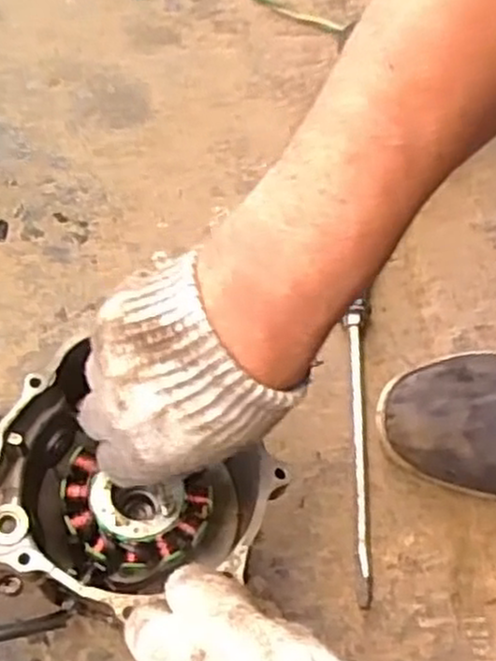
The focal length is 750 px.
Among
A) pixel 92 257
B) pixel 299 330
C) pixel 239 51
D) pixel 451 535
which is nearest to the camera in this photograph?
pixel 299 330

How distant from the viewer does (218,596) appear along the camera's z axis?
307 millimetres

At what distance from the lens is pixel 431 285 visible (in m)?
0.60

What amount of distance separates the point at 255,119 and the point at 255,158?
0.04m

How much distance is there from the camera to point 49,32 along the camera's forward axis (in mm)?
673

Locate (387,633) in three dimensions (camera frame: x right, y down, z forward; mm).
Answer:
(86, 188, 458)

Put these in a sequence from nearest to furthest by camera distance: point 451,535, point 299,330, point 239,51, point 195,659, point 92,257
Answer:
point 195,659 < point 299,330 < point 451,535 < point 92,257 < point 239,51

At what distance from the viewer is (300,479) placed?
0.50 m

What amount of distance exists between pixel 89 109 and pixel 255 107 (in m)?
0.14

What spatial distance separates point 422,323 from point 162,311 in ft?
0.98

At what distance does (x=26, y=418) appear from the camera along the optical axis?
401mm

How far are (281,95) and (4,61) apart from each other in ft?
0.79

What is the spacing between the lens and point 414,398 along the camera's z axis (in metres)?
0.51

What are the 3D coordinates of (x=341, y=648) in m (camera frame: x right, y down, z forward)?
(0.057, 0.195, 0.450)

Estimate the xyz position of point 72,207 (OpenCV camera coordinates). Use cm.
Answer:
(-13.8, -9.5, 58.4)

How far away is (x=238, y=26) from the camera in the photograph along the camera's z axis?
0.72 meters

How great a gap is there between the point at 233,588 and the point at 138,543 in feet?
0.35

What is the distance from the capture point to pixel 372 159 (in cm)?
31.6

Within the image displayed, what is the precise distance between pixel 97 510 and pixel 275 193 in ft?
0.67

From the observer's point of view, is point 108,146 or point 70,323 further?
point 108,146

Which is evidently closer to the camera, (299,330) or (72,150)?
(299,330)

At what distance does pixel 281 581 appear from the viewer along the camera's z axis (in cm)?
46.3

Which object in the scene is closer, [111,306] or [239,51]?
[111,306]
